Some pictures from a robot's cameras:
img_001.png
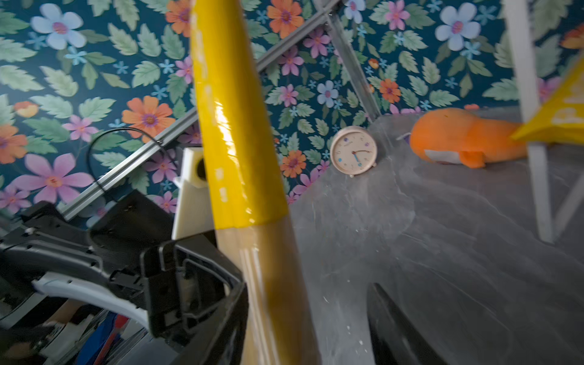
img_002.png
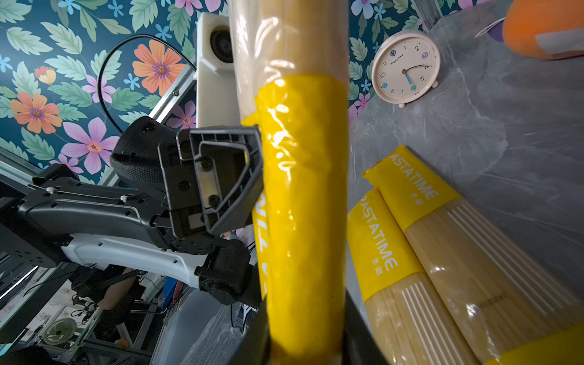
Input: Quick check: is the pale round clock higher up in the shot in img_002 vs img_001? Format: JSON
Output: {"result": "yes"}
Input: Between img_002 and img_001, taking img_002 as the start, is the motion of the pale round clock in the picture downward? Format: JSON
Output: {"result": "yes"}
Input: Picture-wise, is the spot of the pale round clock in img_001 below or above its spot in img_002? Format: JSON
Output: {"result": "below"}
